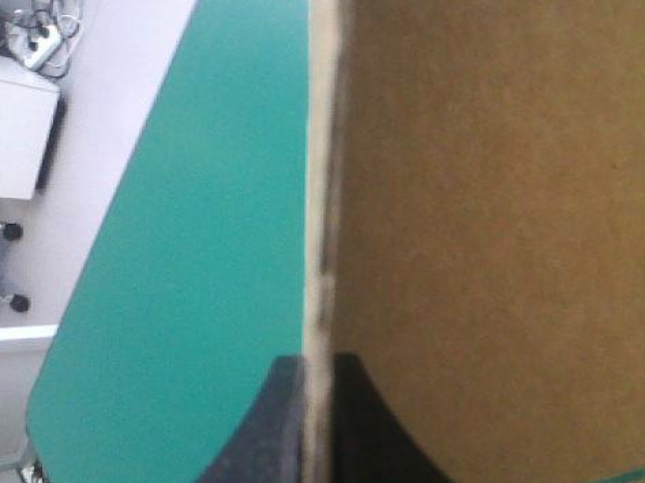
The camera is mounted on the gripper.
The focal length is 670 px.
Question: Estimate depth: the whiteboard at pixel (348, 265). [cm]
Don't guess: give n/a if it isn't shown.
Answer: n/a

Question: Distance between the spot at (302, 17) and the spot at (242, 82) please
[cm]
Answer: It comes to 6.5 centimetres.

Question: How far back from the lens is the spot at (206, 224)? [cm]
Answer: Close to 47.7 centimetres.

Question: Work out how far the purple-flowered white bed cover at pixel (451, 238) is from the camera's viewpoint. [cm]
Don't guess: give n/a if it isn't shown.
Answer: n/a

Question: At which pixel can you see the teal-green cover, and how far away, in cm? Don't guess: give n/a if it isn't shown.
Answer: (206, 203), 47.9 centimetres

